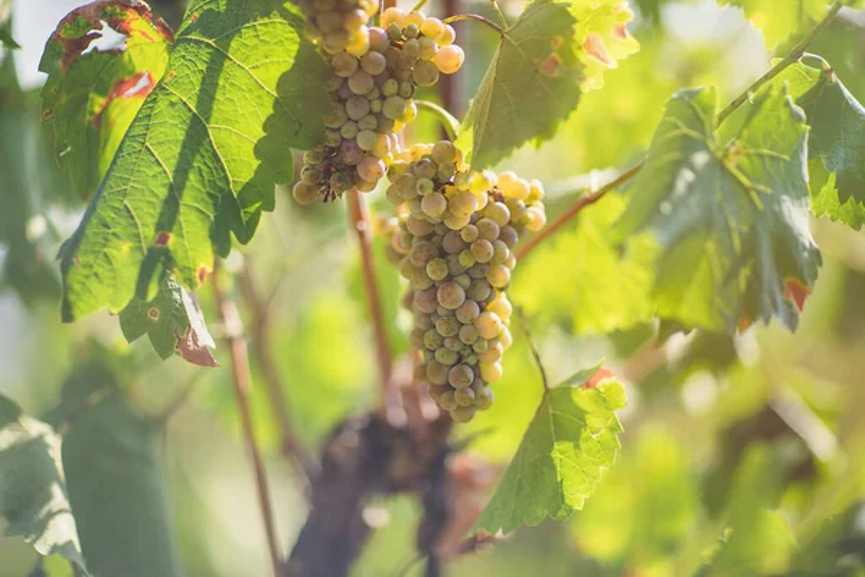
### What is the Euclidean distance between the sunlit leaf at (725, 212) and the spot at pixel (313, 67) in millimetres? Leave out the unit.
223

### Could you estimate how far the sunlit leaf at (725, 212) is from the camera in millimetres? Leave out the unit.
641

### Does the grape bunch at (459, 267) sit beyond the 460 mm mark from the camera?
yes

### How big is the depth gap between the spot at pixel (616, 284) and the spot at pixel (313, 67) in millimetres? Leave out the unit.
233

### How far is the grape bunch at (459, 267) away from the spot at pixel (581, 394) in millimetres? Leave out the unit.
99

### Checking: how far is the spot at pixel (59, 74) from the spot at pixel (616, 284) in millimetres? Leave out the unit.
391

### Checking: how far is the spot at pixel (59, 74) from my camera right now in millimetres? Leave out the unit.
674

